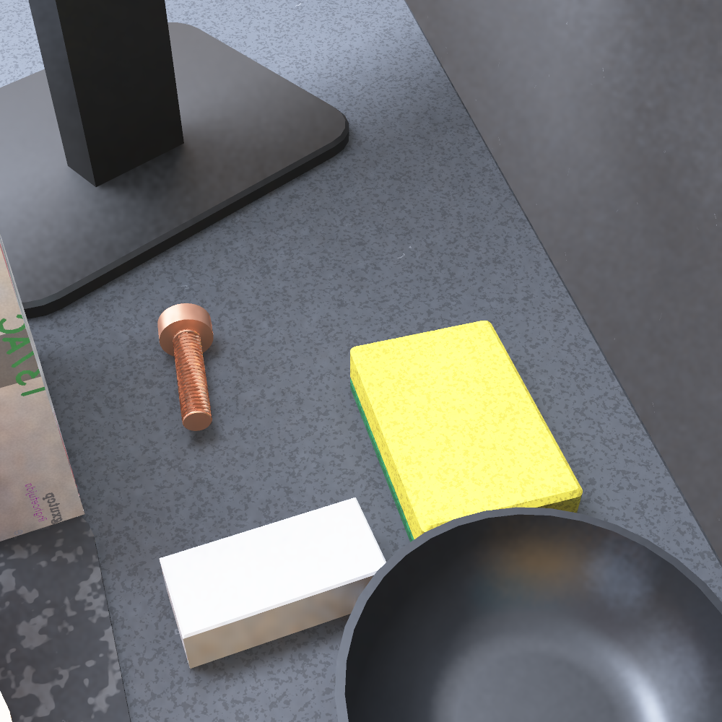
Operator: How far is the bolt at x=188, y=349 from where the picture was taken? (in cm)
Robot: 42.2 cm
Operator: depth of the sponge at x=457, y=427
(in cm)
Robot: 38.5 cm
Operator: Tell me how far into the scene point x=15, y=6 sits, measured from the camera. (in cm)
Robot: 65.5 cm
Operator: What is the distance between the box at x=270, y=580 and the bolt at x=188, y=349, measured point to point? (in cm)
Robot: 11.9 cm
Operator: what depth is point x=478, y=108 at
(in cm)
Robot: 101.6 cm
